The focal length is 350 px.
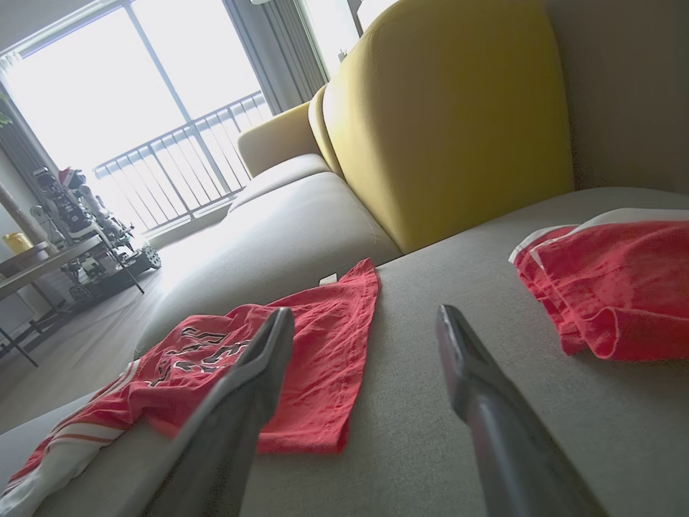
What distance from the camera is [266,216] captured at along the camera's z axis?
1.11m

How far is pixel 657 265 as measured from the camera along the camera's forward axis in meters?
0.22

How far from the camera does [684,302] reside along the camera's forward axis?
0.629 ft

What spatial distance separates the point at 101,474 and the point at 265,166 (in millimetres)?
2493

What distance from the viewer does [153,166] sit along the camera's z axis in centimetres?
341.7

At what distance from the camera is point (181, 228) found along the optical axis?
356.3 cm

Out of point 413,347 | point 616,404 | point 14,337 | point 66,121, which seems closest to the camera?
point 616,404

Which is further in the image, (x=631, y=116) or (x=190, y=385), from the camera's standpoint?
(x=631, y=116)

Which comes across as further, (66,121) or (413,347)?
(66,121)

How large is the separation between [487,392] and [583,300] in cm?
19.1

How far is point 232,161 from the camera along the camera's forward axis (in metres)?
3.48

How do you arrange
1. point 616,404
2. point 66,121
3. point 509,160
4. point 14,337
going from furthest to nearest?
1. point 66,121
2. point 14,337
3. point 509,160
4. point 616,404

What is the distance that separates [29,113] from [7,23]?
0.73 meters

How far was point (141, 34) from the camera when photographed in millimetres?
2981

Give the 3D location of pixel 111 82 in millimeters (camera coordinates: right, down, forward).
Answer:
(-1998, -1517, 3104)

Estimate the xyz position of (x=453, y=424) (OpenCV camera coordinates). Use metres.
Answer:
(0.069, 0.104, 0.221)

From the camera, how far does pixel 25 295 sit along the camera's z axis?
256.0cm

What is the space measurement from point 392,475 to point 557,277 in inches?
7.00

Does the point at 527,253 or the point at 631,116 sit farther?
the point at 631,116

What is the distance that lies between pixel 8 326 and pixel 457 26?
3.14m

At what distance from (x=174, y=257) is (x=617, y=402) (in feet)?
10.36

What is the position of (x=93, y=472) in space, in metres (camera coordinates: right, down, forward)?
(-0.225, 0.192, 0.322)

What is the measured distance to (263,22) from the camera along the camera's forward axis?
296.1 cm
